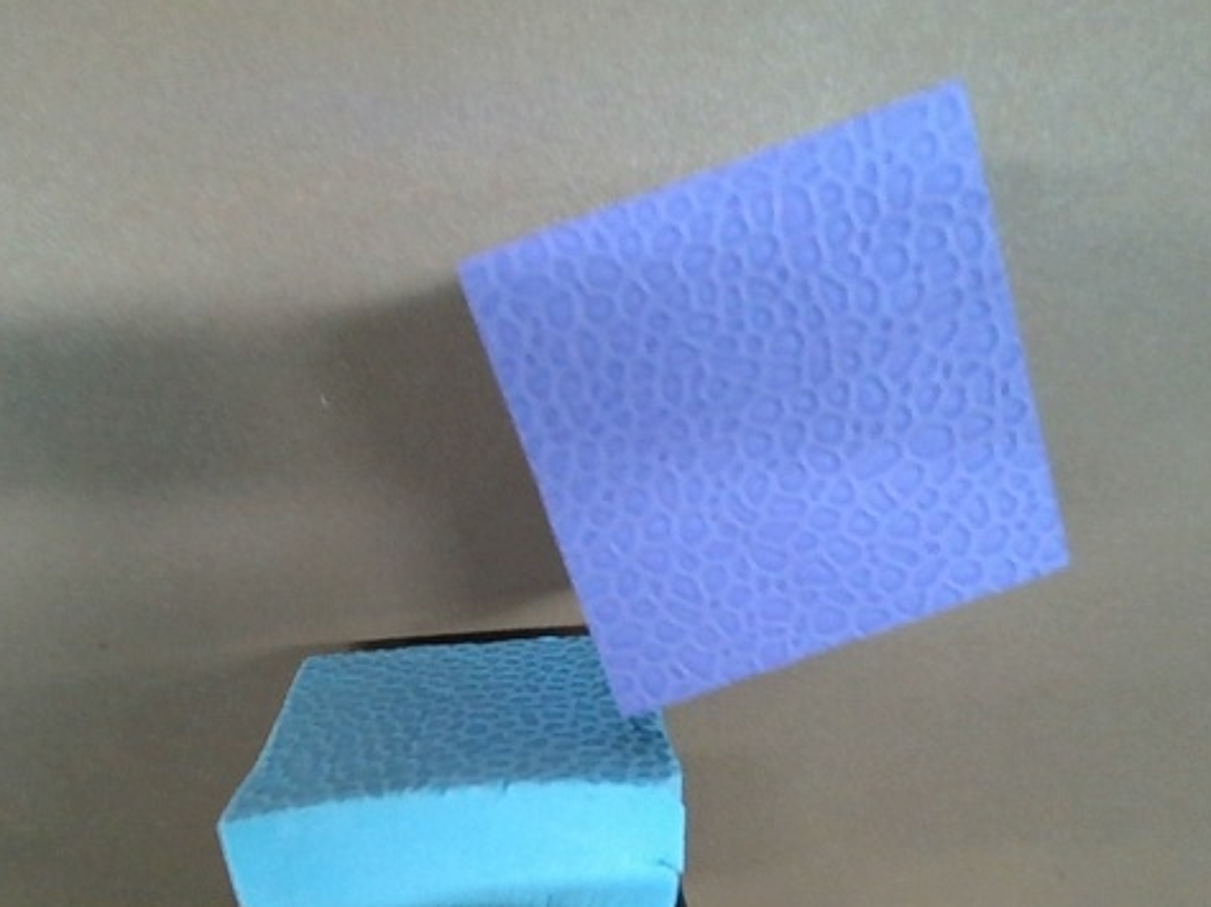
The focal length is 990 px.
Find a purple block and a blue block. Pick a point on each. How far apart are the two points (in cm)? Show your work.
Purple block: pixel (762, 371), depth ≈ 10.8 cm
Blue block: pixel (450, 831), depth ≈ 11.9 cm
Difference across the image ≈ 6.4 cm
Depth difference = 11.9 − 10.8 = 1.1 cm
Distance = √(difference across the image² + depth difference²) = √(6.4² + 1.1²) = 6.5 cm
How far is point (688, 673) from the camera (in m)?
0.117
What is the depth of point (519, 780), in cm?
11.9
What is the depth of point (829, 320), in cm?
10.7
